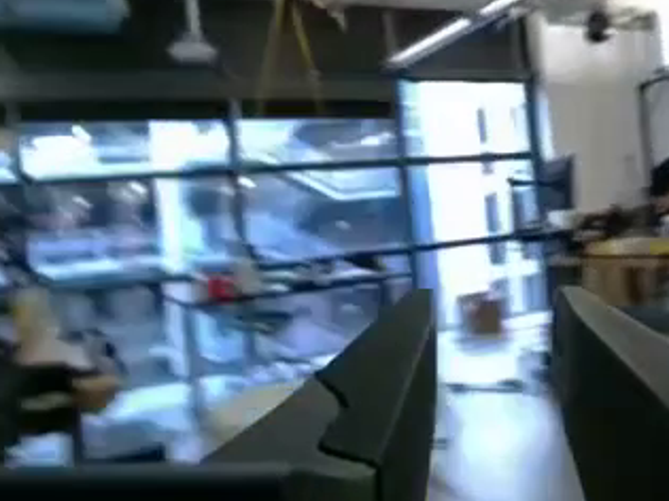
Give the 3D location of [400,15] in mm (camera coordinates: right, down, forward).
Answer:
(506, -1798, 5205)

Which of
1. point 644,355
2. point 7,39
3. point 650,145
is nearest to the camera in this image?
point 644,355

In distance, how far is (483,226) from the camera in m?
5.139

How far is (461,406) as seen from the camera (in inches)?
150.92

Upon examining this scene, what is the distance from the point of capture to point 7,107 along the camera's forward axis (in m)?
4.428

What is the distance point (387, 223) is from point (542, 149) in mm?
1284

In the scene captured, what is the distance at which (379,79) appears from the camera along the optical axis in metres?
5.144

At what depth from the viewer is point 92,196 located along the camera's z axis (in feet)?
15.031

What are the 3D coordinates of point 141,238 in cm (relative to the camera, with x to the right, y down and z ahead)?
(-120.5, -8.3, 465.4)

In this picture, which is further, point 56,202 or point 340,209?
point 340,209

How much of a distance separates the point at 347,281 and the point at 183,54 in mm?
1870

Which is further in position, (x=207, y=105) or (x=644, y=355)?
(x=207, y=105)

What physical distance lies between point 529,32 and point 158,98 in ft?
8.917

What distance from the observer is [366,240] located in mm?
5020

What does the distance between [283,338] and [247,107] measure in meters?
1.602

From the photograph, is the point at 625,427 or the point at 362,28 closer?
the point at 625,427

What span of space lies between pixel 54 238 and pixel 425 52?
9.305 ft

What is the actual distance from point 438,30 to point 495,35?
45.1 centimetres

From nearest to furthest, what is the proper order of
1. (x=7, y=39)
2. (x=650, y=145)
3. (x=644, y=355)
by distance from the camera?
1. (x=644, y=355)
2. (x=7, y=39)
3. (x=650, y=145)

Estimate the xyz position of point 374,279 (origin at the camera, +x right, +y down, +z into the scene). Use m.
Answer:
(0.302, 0.200, 4.993)

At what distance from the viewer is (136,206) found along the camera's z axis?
4.656m

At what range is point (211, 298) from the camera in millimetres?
4733

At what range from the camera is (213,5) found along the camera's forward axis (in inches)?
190.98
